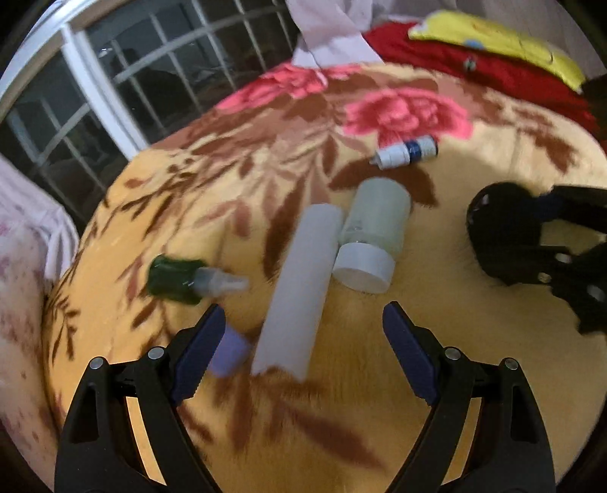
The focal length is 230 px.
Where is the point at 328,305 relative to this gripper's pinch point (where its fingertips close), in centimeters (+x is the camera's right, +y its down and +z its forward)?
(1.5, 0.3, 1.4)

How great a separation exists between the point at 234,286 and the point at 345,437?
11.9 cm

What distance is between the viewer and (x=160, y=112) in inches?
16.72

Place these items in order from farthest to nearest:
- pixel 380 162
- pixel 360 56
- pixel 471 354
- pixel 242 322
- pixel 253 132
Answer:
pixel 360 56 → pixel 253 132 → pixel 380 162 → pixel 242 322 → pixel 471 354

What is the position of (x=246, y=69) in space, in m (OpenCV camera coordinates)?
(-0.162, -0.486, 0.489)

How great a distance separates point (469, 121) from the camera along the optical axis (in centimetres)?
22.5

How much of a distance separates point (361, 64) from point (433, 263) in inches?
18.80

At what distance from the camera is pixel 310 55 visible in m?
0.407

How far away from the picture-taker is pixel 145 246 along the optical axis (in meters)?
0.226

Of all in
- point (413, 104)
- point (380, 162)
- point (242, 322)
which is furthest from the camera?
point (413, 104)

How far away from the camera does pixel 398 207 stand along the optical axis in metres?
0.138

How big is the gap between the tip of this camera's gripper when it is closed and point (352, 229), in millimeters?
53

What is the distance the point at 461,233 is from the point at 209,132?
409 millimetres

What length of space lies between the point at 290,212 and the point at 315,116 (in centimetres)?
19.3

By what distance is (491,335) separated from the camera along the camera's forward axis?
90 mm

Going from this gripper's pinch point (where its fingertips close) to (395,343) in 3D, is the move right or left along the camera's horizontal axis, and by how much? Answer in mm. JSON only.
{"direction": "right", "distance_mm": 40}

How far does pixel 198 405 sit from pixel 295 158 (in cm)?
24.1

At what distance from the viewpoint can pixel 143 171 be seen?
1.079ft

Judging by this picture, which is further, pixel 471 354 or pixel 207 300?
pixel 207 300

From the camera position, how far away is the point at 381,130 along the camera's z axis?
23.9 cm

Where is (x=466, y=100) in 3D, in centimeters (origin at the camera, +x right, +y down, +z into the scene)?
(26.1, -23.7, 25.5)

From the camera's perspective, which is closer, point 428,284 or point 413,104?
point 428,284

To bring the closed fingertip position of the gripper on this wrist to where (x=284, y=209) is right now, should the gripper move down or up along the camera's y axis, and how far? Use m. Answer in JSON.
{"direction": "up", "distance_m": 0.066}

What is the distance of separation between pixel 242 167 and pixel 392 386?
26.3cm

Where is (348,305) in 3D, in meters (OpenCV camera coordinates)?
(0.027, 0.037, 0.141)

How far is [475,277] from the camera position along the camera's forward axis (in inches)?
4.66

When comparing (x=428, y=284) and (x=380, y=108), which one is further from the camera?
(x=380, y=108)
